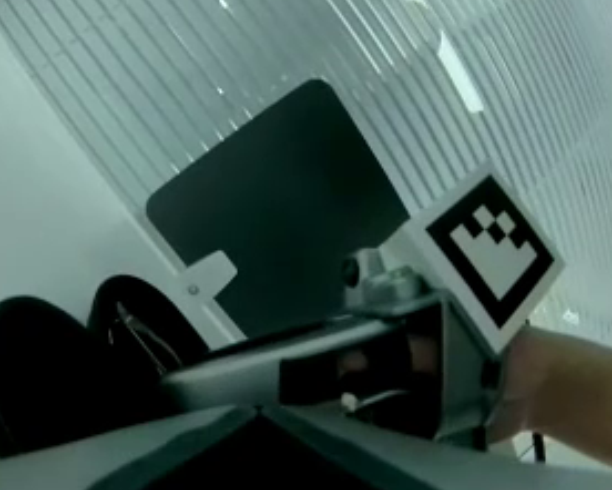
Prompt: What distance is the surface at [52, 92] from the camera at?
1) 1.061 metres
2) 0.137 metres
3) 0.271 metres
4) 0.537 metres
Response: 3)

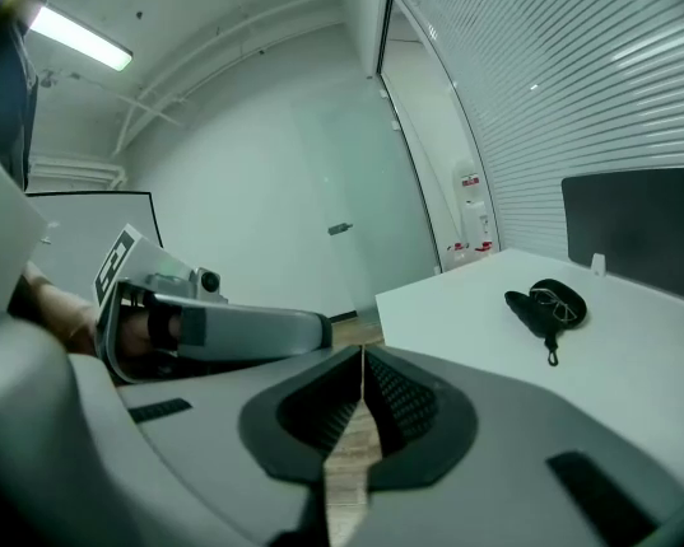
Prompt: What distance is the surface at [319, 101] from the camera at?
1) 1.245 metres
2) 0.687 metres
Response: 1)

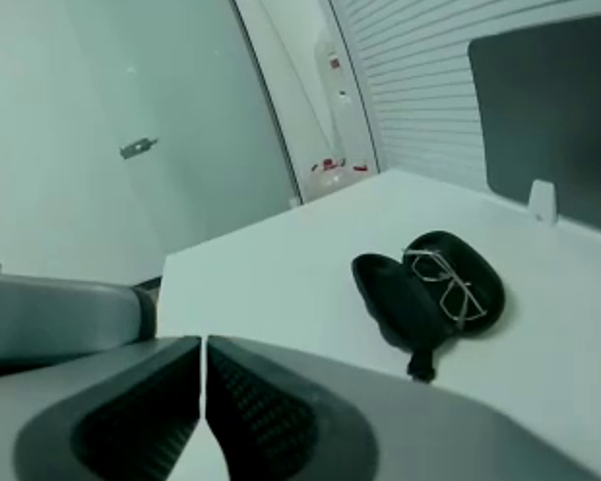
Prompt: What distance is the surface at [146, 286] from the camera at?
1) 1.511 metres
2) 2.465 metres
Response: 1)

